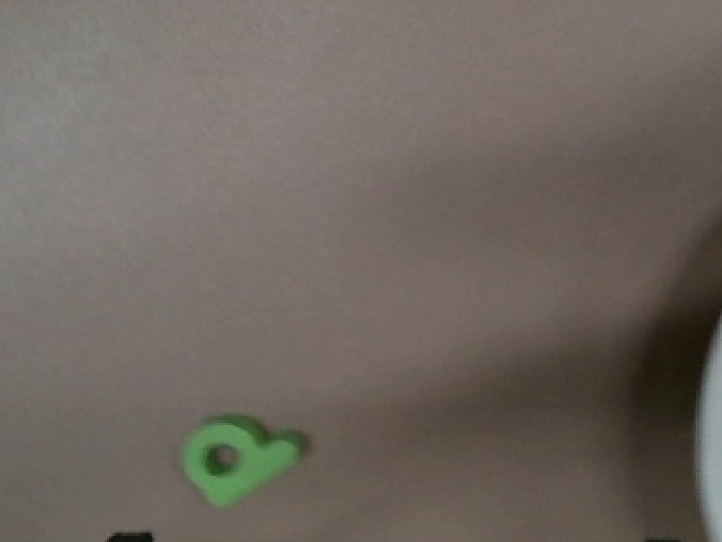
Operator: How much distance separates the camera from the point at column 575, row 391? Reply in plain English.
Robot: 251 mm or so.
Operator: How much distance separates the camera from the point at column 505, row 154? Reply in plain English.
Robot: 241 mm or so.
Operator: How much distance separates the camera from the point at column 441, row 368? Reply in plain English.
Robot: 255 mm or so.
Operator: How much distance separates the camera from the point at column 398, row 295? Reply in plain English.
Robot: 252 mm or so.
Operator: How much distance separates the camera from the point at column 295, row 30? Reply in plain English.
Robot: 242 mm or so.
